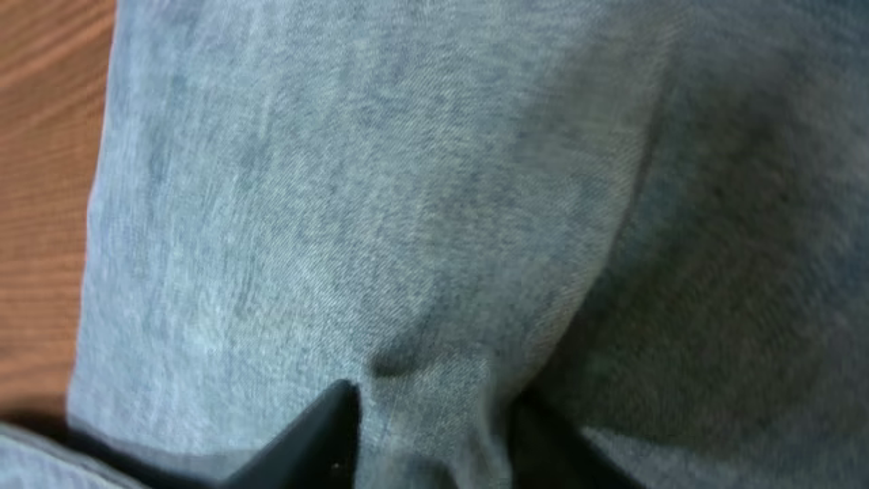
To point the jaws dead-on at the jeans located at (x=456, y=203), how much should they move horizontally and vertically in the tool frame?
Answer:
0.5 cm right; 4.1 cm up
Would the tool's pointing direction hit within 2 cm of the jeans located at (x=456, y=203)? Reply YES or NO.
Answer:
NO
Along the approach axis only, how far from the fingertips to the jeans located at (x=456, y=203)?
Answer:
1.4 cm
